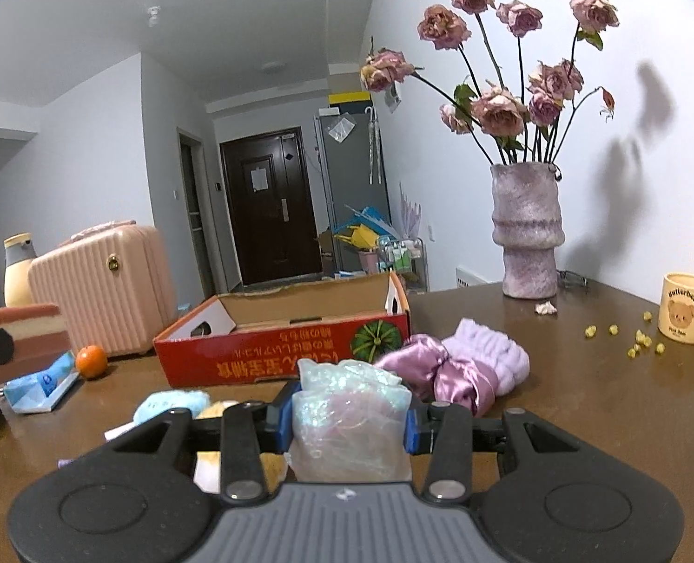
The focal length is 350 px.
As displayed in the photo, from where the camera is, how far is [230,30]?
7.705ft

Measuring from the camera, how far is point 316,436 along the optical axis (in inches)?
3.89

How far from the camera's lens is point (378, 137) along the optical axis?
2.94 metres

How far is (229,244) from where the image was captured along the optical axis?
4.53 meters

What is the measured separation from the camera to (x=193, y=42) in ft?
7.74

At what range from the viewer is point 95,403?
385 millimetres

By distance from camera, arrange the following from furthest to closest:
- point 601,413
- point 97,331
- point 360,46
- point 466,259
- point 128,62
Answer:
point 360,46 > point 128,62 > point 466,259 > point 97,331 > point 601,413

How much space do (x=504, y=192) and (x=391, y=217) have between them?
257.8cm

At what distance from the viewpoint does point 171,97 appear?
9.641ft

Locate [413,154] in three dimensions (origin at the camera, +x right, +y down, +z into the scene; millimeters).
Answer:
(406, -792, 2029)

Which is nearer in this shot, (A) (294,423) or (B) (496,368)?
(A) (294,423)

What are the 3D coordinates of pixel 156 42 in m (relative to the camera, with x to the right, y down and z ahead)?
(-1.620, -2.112, 2.111)

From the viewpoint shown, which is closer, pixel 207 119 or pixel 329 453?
pixel 329 453

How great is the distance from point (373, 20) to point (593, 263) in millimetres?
2563

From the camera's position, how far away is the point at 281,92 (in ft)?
13.71

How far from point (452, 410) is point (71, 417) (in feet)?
1.69

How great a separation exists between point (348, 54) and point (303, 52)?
51.2 centimetres

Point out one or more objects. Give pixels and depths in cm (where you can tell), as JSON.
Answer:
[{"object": "yellow bear mug", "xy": [686, 313]}, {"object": "lilac fluffy band", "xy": [463, 372]}, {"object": "shiny iridescent pouch", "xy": [351, 423], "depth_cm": 10.1}, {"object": "blue plush", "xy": [170, 402]}]
